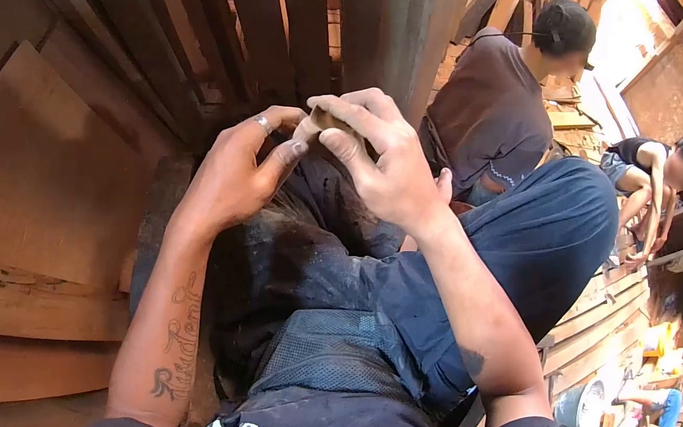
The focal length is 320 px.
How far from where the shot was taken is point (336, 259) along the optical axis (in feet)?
1.426

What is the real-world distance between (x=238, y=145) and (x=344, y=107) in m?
0.099

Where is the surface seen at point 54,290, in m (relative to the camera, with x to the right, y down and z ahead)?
(-0.425, 0.125, 0.325)

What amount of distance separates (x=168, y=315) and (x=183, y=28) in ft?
2.434

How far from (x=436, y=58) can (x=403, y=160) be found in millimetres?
1437

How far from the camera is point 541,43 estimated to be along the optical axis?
24.24 inches

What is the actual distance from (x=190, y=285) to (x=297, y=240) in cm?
20.4

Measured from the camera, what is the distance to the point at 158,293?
241 millimetres

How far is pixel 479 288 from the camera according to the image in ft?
0.929

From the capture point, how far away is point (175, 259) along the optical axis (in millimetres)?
245

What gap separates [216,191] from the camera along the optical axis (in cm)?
26.0

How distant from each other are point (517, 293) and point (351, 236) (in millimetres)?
325

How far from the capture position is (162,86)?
2.246 ft

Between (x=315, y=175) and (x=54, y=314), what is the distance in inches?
19.63

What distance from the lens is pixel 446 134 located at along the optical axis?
37.78 inches

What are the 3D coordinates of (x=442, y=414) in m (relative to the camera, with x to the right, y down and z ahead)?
(0.168, 0.313, 0.412)

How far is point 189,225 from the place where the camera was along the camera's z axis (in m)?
0.251

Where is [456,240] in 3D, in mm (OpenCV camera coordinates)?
(108, 25, 285)
